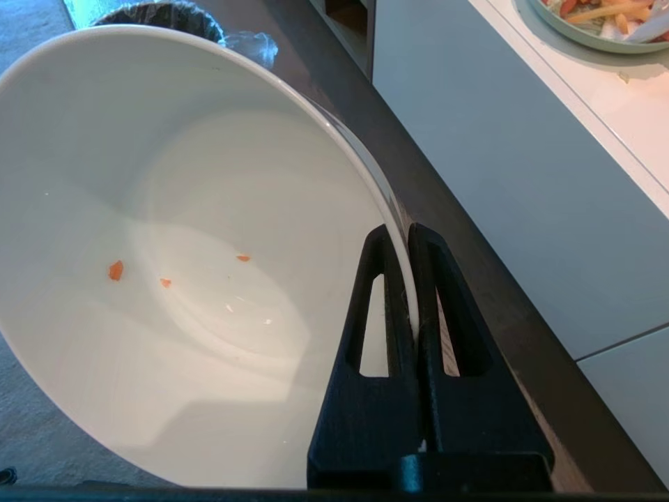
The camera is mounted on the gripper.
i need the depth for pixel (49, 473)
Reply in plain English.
Relative to the camera, pixel (49, 473) sits at a depth of 0.682 metres.

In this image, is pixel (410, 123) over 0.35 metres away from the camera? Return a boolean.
true

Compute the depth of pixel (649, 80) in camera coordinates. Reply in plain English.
The depth of pixel (649, 80) is 0.427 metres.

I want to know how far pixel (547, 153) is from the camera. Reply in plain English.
Pixel (547, 153) sits 0.476 metres from the camera.

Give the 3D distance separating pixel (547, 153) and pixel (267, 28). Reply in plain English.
A straight line from pixel (547, 153) to pixel (267, 28) would be 0.802 metres long.

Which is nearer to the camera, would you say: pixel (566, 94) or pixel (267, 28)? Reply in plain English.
Of pixel (267, 28) and pixel (566, 94), the one nearer the lens is pixel (566, 94).

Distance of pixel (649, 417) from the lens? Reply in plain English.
The distance from the camera to pixel (649, 417) is 0.518 metres.

